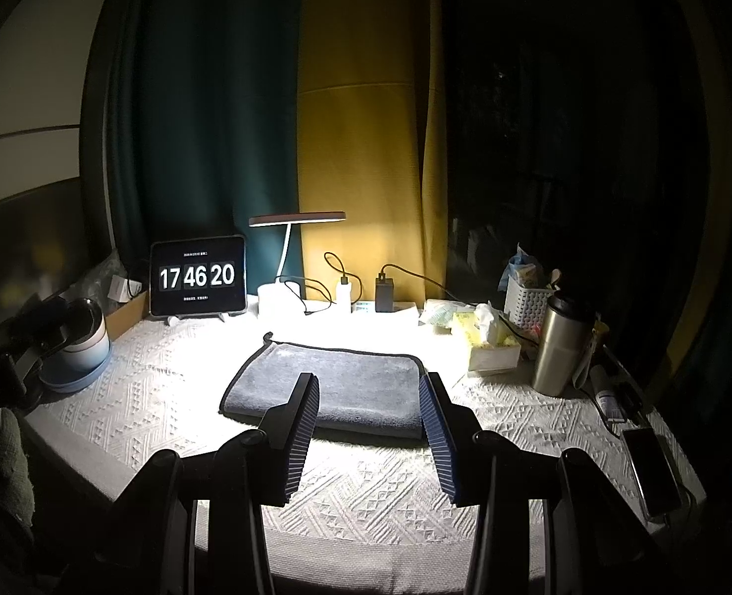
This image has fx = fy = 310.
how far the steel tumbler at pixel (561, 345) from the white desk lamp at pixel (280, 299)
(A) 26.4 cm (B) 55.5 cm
(B) 55.5 cm
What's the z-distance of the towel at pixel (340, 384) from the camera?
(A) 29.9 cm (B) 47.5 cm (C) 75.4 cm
(B) 47.5 cm
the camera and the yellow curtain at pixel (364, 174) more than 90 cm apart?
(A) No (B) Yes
(A) No
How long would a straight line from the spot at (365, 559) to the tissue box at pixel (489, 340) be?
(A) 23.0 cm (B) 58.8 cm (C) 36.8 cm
(C) 36.8 cm
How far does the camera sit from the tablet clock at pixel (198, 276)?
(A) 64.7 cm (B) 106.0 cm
(A) 64.7 cm
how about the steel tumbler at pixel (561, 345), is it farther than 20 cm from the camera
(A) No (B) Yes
(B) Yes
